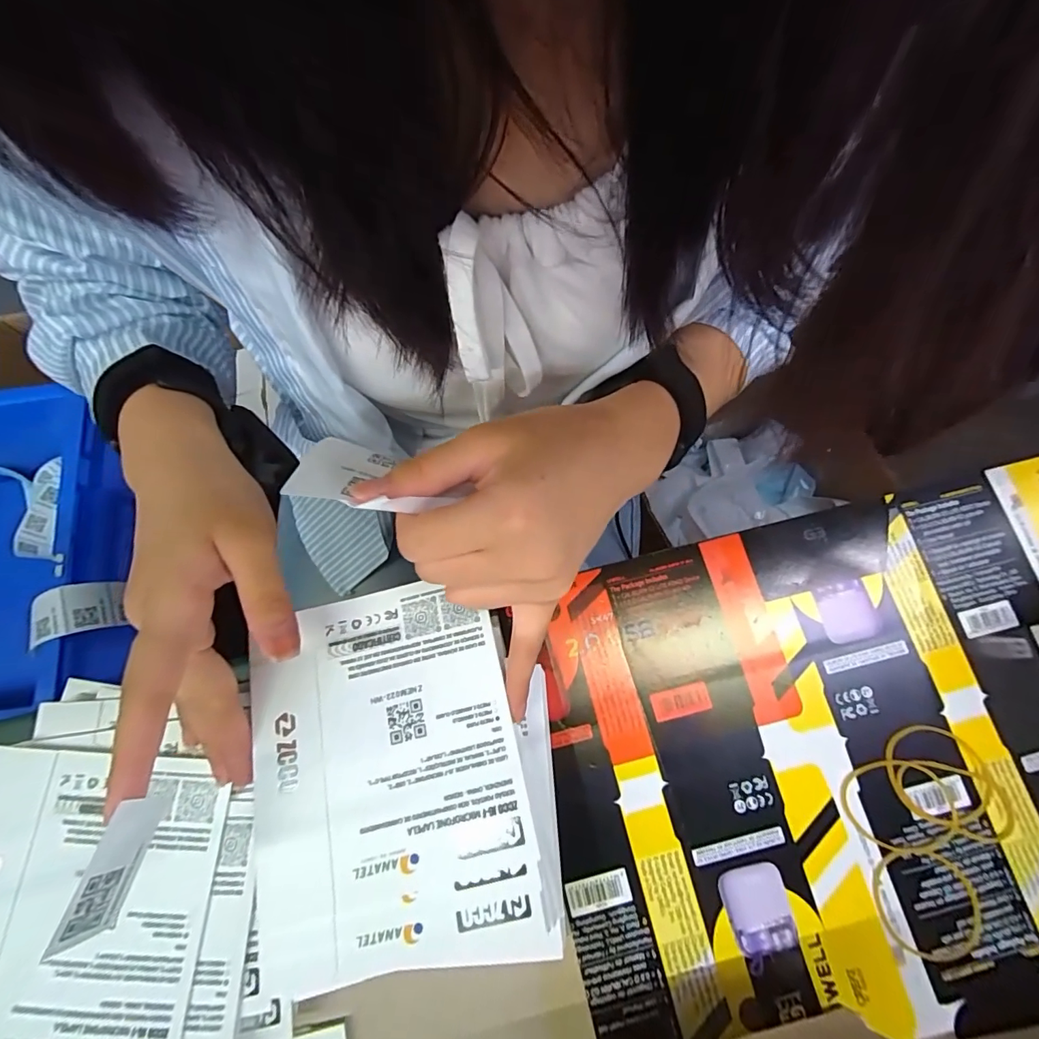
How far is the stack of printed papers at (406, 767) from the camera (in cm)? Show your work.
Endpoints: (404, 585), (404, 972)
Actual span ≈ 16.3 cm
Span in the image = 972 − 585 = 387 px
Focal length ≈ 480 px
Depth = focal length × actual span ÷ span in the image = 480 × 16.3 ÷ 387 = 20.2 cm
